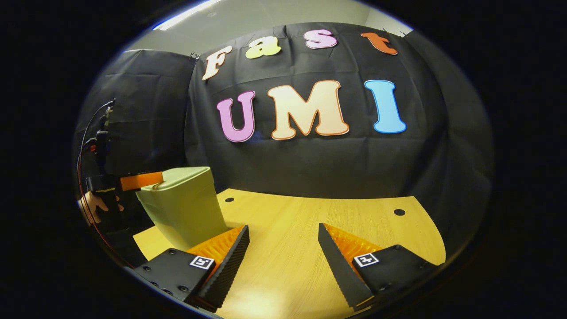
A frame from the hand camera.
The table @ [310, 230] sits 0.463 m from the camera.
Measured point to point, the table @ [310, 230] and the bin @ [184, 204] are 0.431 m apart.
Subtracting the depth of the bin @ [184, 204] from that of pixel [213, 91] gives 0.501 m.
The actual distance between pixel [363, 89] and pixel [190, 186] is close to 0.824 m.
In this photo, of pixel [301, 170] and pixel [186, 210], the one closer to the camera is pixel [186, 210].
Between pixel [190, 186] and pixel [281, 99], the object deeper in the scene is pixel [281, 99].
